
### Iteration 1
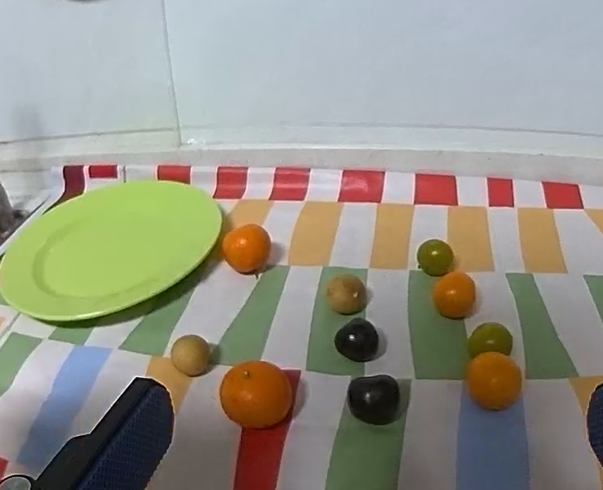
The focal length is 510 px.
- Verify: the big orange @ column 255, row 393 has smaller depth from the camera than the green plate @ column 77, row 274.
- Yes
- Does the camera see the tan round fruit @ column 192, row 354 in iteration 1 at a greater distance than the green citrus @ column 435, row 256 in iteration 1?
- No
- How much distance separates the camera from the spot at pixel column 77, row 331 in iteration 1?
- 36.0cm

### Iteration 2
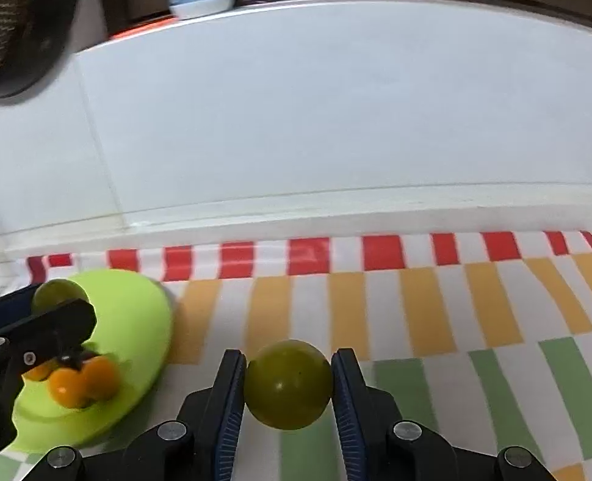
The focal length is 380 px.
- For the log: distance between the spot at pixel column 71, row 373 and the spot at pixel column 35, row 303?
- 14.2cm
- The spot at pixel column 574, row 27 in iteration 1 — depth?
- 40.2cm
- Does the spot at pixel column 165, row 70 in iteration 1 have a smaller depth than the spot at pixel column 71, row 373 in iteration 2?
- No

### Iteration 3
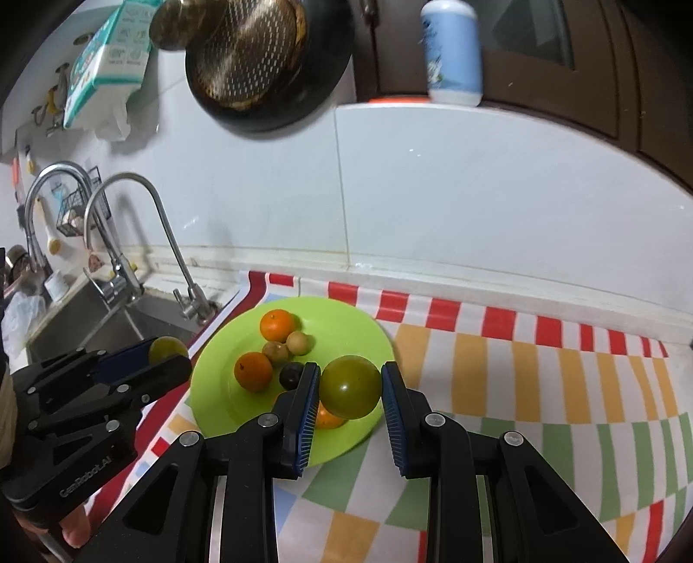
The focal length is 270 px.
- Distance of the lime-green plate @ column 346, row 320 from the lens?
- 30.8cm
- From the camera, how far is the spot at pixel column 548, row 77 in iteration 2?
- 29.1cm
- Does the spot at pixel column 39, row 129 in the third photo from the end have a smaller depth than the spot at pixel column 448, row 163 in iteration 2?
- No
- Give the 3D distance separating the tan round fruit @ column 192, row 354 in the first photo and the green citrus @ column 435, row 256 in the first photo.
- 19.3cm
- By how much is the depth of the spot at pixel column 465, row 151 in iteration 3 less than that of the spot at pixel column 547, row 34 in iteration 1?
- 19.3cm
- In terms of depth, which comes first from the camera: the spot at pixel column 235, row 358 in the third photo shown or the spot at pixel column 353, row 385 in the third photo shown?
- The spot at pixel column 353, row 385 in the third photo shown
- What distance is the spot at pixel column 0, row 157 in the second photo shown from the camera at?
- 33.8cm
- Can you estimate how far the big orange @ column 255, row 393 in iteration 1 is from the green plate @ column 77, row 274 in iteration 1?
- 23.4cm
